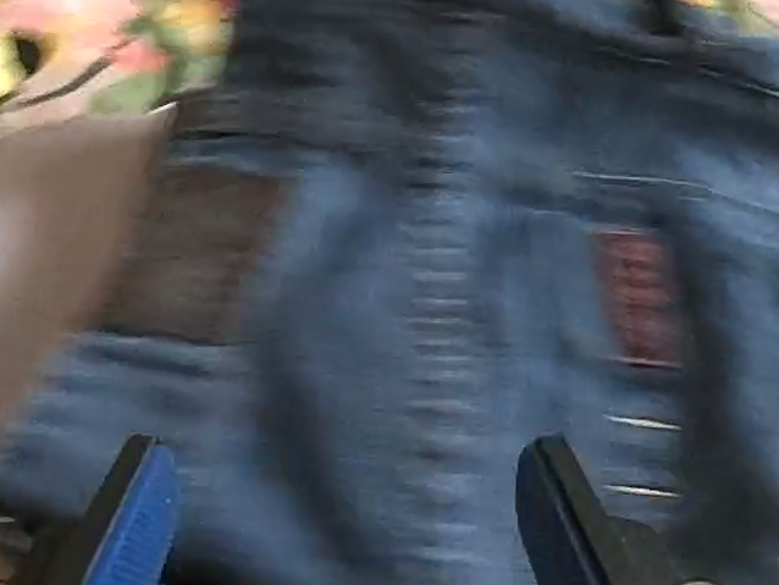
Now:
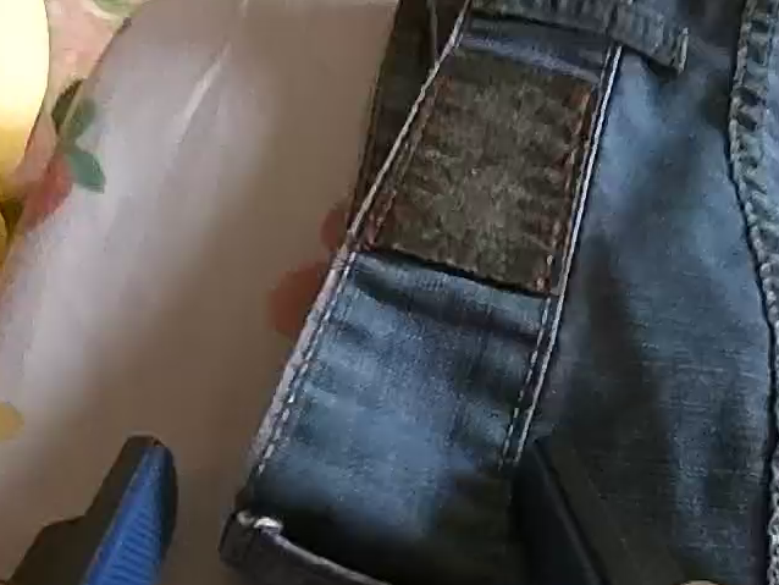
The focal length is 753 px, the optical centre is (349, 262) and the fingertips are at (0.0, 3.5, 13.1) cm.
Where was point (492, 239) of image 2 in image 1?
[182, 314]
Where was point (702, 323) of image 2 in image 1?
[351, 357]
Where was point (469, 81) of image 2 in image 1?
[182, 191]
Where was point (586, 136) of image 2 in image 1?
[270, 222]
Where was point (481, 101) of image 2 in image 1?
[190, 206]
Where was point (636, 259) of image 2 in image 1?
[304, 312]
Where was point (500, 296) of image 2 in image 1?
[185, 349]
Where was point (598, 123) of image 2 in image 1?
[283, 210]
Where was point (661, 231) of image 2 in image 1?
[332, 288]
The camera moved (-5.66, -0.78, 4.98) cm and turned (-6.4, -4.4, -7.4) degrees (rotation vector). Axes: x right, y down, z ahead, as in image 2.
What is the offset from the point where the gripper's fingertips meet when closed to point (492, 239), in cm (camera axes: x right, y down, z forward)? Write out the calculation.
Same point in image 1: (182, 314)
Lens distortion: small
With the camera's turn undone = (182, 314) rotated by (6.4, 4.4, 7.4) degrees = (242, 212)
Disparity in x = 242 - 492 = -250 px
Pixels from centre = 242 - 349 = -107 px
Depth = (focal length * move right - pixels from centre * move ahead) / disparity = (753 * (-5.66) - (-107) * 4.98) / (-250) = (-4261.98 - (-532.86)) / (-250) = -3729.12 / (-250) = 14.9 cm
Right of the camera = (x - centre x) * depth / focal length = (492 - 349) * 14.9 / 753 = 2.8 cm
Down from the camera = (y - centre y) * depth / focal length = (239 - 262) * 14.9 / 753 = -0.5 cm
From the fingertips = (right, down, depth) - fingertips = (2.8, -0.5, 14.9) - (0.0, 3.5, 13.1) = (2.8, -4.0, 1.8) cm
Between the fingers? no
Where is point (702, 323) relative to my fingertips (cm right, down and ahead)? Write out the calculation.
Same point in image 1: (351, 357)
Lens distortion: too large to triangulate
Estimated depth: about 13.9 cm
Right of the camera: about 7.1 cm
Down from the camera: about 1.2 cm
From the fingertips = (right, down, depth) - fingertips = (7.1, 1.2, 13.9) - (0.0, 3.5, 13.1) = (7.1, -2.3, 0.8) cm
Between the fingers? no
